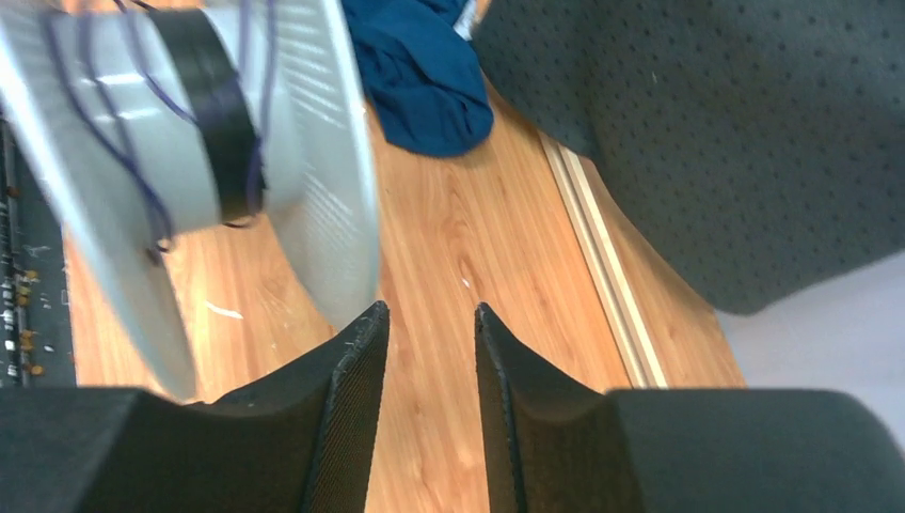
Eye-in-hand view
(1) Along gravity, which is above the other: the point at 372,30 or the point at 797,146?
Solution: point at 797,146
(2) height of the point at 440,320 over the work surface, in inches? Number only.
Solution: 0.0
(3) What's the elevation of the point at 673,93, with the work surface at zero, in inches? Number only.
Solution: 8.0
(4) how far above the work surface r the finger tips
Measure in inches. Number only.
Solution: 12.2
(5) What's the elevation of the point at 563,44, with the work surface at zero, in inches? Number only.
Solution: 5.5
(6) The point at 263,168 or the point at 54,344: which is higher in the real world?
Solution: point at 263,168
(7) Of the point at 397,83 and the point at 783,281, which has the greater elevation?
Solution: point at 783,281
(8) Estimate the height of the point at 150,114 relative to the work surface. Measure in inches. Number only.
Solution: 12.3
